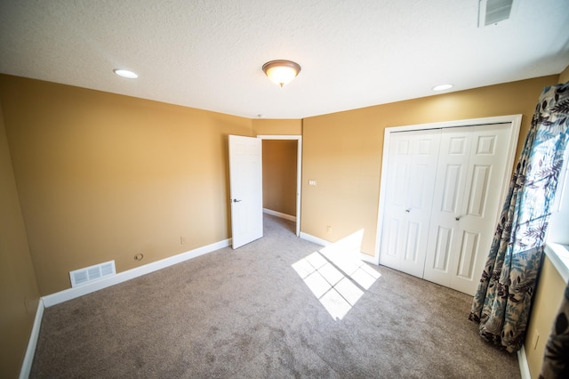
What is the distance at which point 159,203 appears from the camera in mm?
2826

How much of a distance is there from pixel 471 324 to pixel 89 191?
4.48 m

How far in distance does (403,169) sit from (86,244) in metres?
4.21

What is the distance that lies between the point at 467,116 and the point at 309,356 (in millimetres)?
2993

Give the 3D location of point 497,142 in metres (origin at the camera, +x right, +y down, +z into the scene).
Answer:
(2.30, -0.50, 2.05)

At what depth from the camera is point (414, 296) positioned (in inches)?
91.6

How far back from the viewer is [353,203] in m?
3.19

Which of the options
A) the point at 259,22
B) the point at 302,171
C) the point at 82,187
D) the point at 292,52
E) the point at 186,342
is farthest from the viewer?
the point at 302,171

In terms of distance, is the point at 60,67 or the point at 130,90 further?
the point at 130,90

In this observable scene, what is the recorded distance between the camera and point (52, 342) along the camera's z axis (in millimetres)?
1727

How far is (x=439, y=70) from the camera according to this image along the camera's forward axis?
67.3 inches

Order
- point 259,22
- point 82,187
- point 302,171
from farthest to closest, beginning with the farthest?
point 302,171
point 82,187
point 259,22

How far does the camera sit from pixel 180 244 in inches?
122

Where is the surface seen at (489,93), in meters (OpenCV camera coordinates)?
(2.20, -1.03, 2.03)

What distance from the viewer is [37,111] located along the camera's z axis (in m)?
1.94

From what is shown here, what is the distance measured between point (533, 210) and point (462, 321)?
1.31 metres

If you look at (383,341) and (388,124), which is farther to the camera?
(388,124)

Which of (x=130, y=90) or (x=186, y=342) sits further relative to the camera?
(x=130, y=90)

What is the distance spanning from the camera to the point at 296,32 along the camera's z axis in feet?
3.97

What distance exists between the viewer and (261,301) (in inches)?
88.7

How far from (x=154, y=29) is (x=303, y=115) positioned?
2577mm

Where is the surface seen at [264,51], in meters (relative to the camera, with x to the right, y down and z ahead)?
(-0.15, -1.04, 1.42)

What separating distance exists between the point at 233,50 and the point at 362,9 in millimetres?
892
